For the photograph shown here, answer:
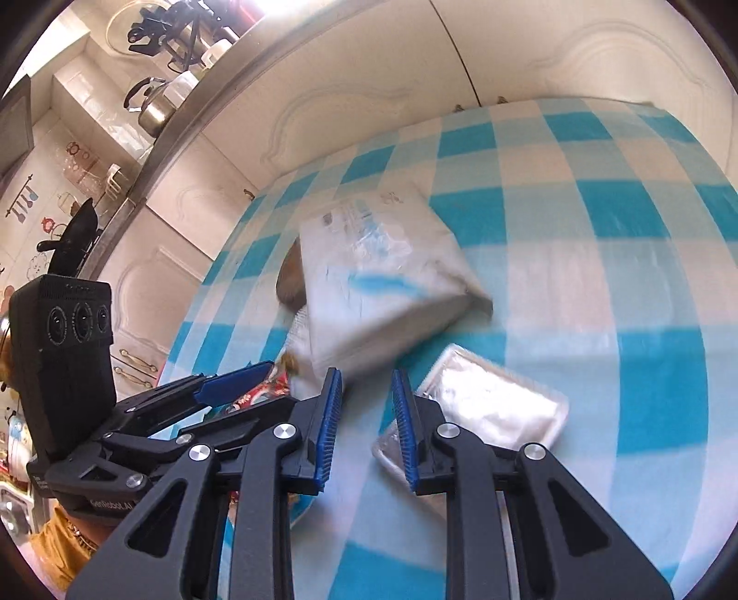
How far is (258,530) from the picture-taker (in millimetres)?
43

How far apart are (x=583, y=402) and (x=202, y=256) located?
936mm

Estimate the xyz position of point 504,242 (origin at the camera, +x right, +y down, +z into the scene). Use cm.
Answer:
(7.8, -3.7, 14.9)

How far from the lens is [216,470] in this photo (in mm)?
62

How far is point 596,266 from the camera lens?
113 millimetres

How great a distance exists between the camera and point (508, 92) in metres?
0.218

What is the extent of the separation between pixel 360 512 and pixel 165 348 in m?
0.808

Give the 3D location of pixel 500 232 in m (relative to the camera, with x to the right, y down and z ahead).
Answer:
(0.078, -0.044, 0.155)

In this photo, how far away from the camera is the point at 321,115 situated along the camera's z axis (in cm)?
31.0

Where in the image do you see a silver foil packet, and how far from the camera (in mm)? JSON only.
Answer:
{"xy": [494, 406], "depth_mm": 104}

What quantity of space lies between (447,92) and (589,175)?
0.194 metres

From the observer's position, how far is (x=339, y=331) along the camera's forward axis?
12.6 centimetres

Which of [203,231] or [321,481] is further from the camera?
[203,231]

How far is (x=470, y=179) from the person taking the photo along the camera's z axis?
19.2cm

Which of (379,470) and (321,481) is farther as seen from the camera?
(379,470)

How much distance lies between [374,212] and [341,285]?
0.219 feet

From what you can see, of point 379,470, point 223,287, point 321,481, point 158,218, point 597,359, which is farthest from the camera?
point 158,218

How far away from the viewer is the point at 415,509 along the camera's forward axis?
0.099 meters

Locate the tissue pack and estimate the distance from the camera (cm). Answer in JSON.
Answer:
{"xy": [383, 277], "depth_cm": 14.3}
